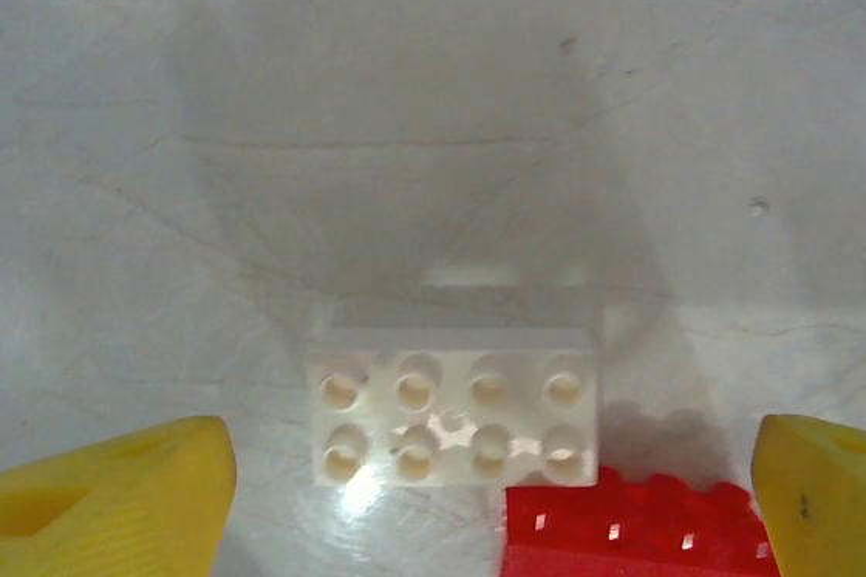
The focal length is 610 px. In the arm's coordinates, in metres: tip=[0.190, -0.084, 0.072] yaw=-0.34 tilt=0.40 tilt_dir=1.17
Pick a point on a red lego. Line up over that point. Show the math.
Red lego: pixel (642, 536)
Spot straight below the gripper: (485, 374)
Offset right in the image ≈ 0.034 m
Offset up in the image ≈ -0.036 m
Image right, in the arm's axes = (cos(yaw), sin(yaw)) = (cos(-0.34), sin(-0.34)) = (0.943, -0.333)
Image up, in the arm's axes = (-sin(yaw), cos(yaw)) = (0.333, 0.943)
Move = offset right · image right + offset up · image up = 0.034 · (0.943, -0.333) + (-0.036) · (0.333, 0.943) = (0.020, -0.045) m
New position = tip + move = (0.190, -0.084) + (0.020, -0.045) = (0.210, -0.129) m
Distance to move = √(0.020² + (-0.045)²) = 0.049 m
Already lined up (within 0.02 m)? 0.049 ≥ 0.02, so no
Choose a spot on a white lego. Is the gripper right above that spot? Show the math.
White lego: pixel (452, 404)
Spot straight below the gripper: (485, 374)
Offset right in the image ≈ -0.007 m
Offset up in the image ≈ -0.007 m
Image right, in the arm's axes = (cos(yaw), sin(yaw)) = (cos(-0.34), sin(-0.34)) = (0.943, -0.333)
Image up, in the arm's axes = (-sin(yaw), cos(yaw)) = (0.333, 0.943)
Move = offset right · image right + offset up · image up = -0.007 · (0.943, -0.333) + (-0.007) · (0.333, 0.943) = (-0.009, -0.004) m
New position = tip + move = (0.190, -0.084) + (-0.009, -0.004) = (0.181, -0.088) m
Distance to move = √((-0.009)² + (-0.004)²) = 0.010 m
Lined up (within 0.02 m)? 0.010 < 0.02, so yes
